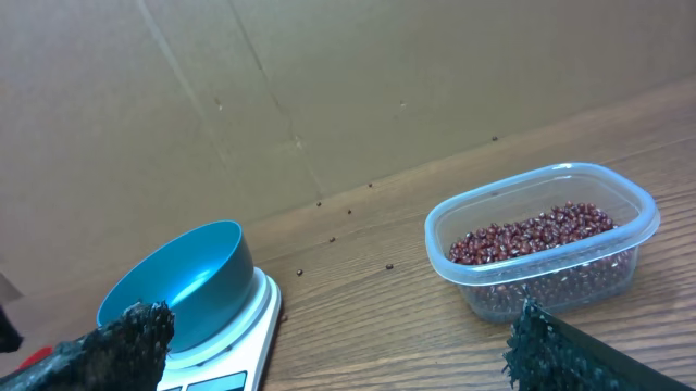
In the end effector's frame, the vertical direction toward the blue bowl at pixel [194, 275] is down.
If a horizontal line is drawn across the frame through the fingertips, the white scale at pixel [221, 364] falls below it.
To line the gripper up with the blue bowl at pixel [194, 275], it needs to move 0.200 m to the left.
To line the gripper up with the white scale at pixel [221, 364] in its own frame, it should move 0.122 m to the left and 0.222 m down.
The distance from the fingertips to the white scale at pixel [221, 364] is 0.304 m.
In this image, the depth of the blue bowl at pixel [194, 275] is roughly 0.460 m.
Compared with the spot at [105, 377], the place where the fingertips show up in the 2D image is higher.
